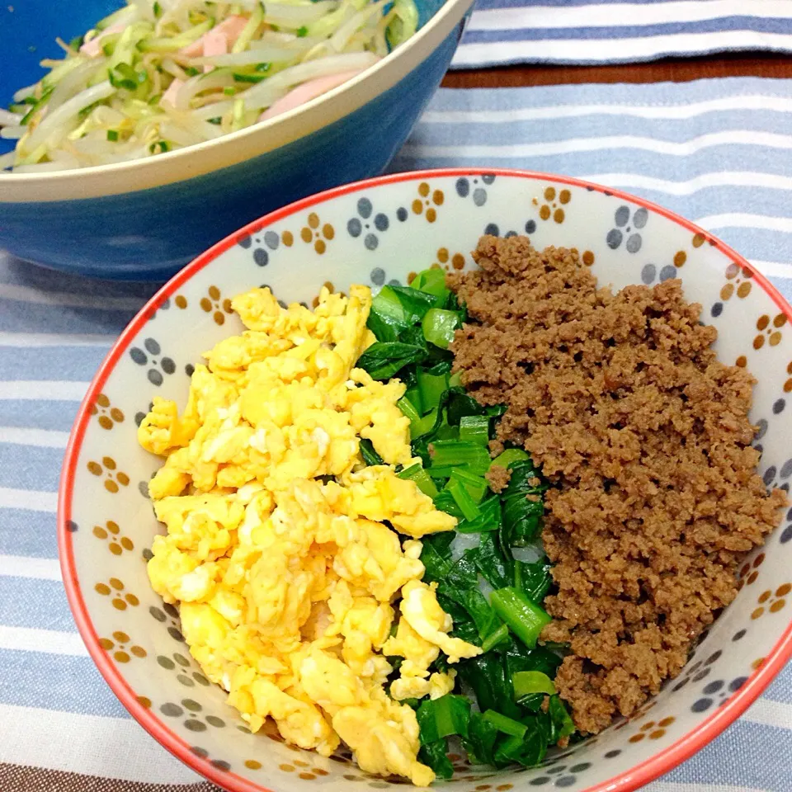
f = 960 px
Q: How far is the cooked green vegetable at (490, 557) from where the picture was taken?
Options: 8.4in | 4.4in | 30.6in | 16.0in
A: 8.4in
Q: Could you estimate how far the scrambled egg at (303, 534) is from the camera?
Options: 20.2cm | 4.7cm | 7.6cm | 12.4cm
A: 20.2cm
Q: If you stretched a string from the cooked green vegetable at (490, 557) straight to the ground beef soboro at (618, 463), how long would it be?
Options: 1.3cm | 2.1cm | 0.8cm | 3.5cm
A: 3.5cm
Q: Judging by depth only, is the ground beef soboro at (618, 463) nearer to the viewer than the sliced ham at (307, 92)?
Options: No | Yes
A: Yes
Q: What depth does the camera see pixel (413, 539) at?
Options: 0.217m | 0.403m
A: 0.217m
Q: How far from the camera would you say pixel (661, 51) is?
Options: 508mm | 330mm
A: 330mm
